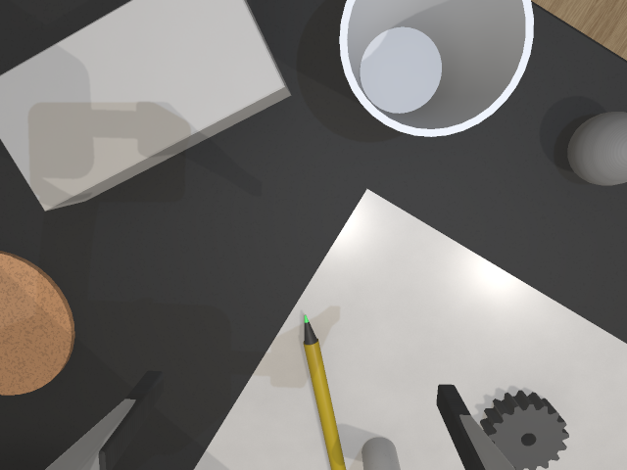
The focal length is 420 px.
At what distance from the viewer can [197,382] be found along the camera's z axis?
0.958 feet

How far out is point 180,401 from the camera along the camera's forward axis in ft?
0.970

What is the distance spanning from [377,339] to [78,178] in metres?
0.202

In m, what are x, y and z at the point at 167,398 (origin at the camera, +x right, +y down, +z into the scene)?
(-0.102, 0.114, 0.295)

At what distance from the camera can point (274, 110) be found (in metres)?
0.252

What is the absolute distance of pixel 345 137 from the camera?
0.254 meters

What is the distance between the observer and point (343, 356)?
0.284m

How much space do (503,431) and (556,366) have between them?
0.056 meters

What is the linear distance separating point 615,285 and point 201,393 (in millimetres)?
283

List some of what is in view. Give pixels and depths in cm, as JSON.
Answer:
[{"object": "cup", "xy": [435, 60], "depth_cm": 23.9}, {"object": "gear", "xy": [525, 430], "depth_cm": 27.5}, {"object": "ball", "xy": [601, 149], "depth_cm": 21.8}, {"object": "box", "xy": [133, 93], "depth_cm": 21.2}, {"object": "pen", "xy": [322, 398], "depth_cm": 28.0}]

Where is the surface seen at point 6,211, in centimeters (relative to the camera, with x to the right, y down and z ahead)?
(-19.6, -1.5, 27.0)

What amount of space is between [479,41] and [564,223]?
131 mm

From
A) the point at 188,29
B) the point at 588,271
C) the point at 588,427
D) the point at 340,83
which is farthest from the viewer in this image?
the point at 588,427

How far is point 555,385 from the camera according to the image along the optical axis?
284 millimetres

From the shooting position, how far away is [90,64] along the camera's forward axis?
21.0 cm

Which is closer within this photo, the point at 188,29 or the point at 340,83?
the point at 188,29

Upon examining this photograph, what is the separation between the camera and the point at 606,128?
0.218m

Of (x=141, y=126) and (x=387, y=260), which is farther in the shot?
(x=387, y=260)
